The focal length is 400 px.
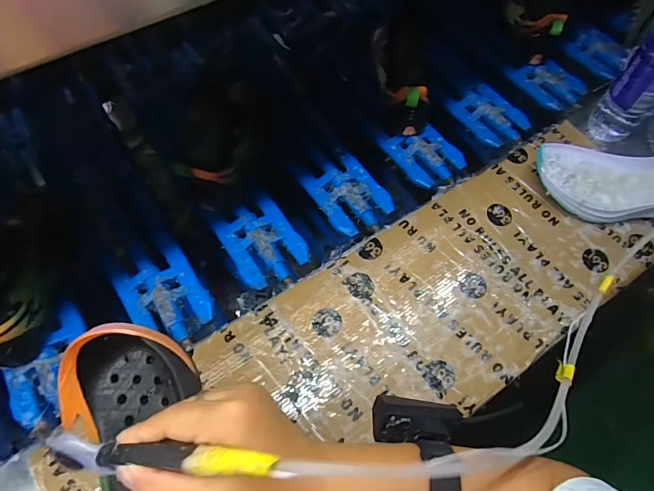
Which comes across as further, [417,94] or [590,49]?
[590,49]

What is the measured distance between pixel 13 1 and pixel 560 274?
751 millimetres

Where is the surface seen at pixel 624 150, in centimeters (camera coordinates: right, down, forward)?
(45.5, -14.4, 56.5)

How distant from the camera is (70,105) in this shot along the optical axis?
2.268ft

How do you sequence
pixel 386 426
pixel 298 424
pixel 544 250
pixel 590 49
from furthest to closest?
pixel 590 49 > pixel 544 250 > pixel 298 424 > pixel 386 426

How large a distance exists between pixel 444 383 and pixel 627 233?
1.086 feet

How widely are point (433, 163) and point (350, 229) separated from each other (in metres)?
0.169

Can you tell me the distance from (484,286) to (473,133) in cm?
29.1

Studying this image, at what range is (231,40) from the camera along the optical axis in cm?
73.9

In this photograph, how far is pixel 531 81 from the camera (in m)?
0.686

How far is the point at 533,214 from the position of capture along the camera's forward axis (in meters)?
0.513

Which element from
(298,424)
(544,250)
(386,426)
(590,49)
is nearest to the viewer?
(386,426)

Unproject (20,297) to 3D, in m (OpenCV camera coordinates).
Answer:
(-0.336, 0.059, 0.479)

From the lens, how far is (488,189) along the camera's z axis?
53.5cm

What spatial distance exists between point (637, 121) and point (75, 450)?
72.6cm

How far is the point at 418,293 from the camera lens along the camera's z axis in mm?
473

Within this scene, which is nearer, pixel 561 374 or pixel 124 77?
pixel 561 374

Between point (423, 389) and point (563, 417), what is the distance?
158mm

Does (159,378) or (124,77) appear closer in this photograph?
(159,378)

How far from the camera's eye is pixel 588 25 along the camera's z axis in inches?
28.85

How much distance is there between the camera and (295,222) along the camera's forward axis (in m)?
0.766

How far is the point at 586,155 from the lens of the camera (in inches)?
21.14

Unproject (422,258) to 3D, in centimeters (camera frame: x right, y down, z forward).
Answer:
(12.2, 1.7, 49.3)
